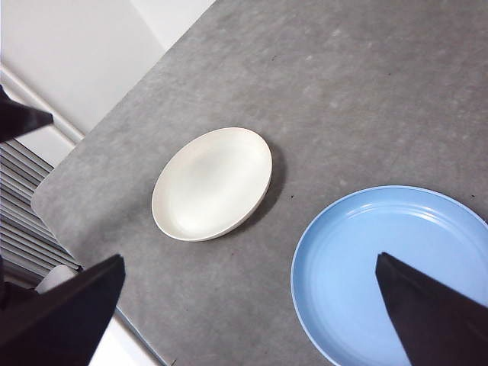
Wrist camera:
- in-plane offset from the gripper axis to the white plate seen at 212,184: left by 58 mm, down by 124 mm
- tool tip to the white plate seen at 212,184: 412 mm
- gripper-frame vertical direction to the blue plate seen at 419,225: down
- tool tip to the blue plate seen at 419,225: 301 mm
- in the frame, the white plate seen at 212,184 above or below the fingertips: above
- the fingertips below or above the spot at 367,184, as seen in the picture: below
